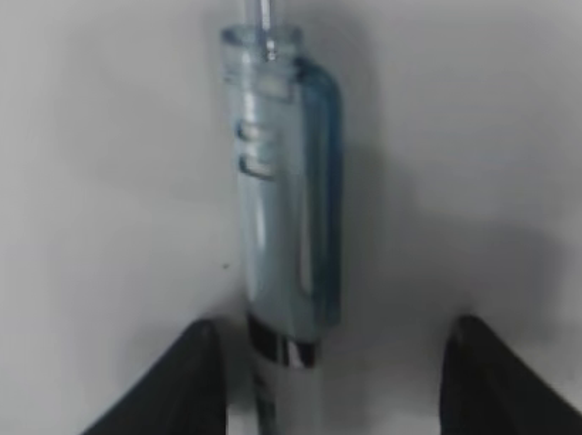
Input: Is it more than 20 cm from the camera to point (x=331, y=173)? Return JSON.
Output: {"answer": false}
Input: Compute the depth of point (x=503, y=126) in camera coordinates. Use cm. Return JSON.
Output: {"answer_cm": 9.9}
Input: what is distance of point (x=578, y=299) to the camera
Use cm. Return JSON.
Output: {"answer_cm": 11.1}
Input: Find the distance between point (x=210, y=165) and the camera. Use cm. Return JSON.
Output: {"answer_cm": 10.5}
Input: Estimate how far from the lens point (x=104, y=173) is. Use cm. Return JSON.
Output: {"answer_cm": 10.7}
Input: Tell me how far it is between point (x=331, y=173) and point (x=222, y=87). Use cm. Return JSON.
Output: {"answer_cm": 2.0}
Input: How far away does point (x=156, y=65) sit from the point where this was shot, in cm? Return JSON.
Output: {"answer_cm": 9.9}
Input: How far is it from point (x=156, y=65) over to point (x=578, y=299), in cm? Return JSON.
Output: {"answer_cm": 7.5}
